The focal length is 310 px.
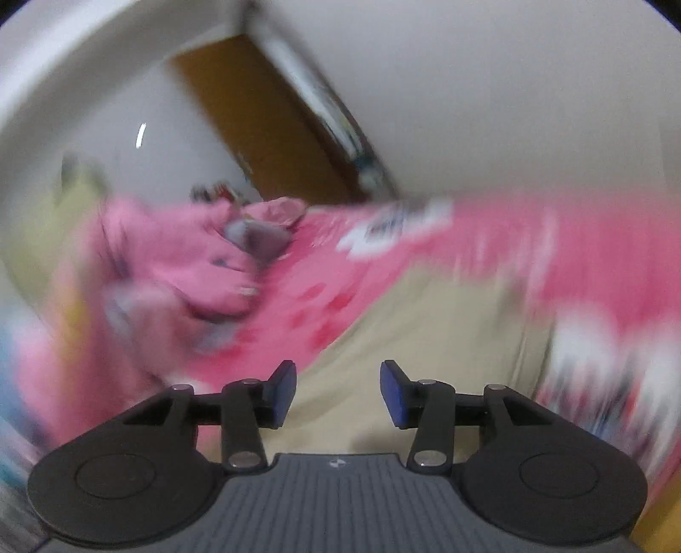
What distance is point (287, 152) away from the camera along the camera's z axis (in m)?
2.332

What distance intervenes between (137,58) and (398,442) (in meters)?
3.140

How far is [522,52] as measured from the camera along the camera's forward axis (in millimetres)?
647

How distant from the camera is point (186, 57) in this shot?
1751 mm

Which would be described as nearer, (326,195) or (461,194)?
(461,194)

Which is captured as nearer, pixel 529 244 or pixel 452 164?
pixel 529 244

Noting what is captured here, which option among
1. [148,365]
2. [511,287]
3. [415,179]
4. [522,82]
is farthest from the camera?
[415,179]

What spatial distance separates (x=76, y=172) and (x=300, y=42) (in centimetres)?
182.5

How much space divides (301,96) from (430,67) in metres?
1.776

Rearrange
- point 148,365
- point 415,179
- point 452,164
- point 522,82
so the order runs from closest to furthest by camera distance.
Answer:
point 148,365 < point 522,82 < point 452,164 < point 415,179

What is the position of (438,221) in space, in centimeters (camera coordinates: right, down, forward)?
(16.3, -11.4, 49.0)

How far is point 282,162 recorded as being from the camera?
230.1 centimetres

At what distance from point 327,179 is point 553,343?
257.6cm

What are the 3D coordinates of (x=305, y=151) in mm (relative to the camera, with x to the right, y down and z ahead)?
(-266, -1160, 2446)

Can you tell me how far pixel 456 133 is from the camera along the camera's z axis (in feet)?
3.988

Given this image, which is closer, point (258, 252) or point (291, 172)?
point (258, 252)

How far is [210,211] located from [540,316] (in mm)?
801

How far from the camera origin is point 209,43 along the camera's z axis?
1878 millimetres

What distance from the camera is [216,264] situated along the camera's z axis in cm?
69.9

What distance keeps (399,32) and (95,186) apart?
228.8 centimetres

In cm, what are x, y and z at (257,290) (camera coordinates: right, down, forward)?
(-17.6, -0.2, 68.6)

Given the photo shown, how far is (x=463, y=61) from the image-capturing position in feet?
2.853

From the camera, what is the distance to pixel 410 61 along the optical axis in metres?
1.077
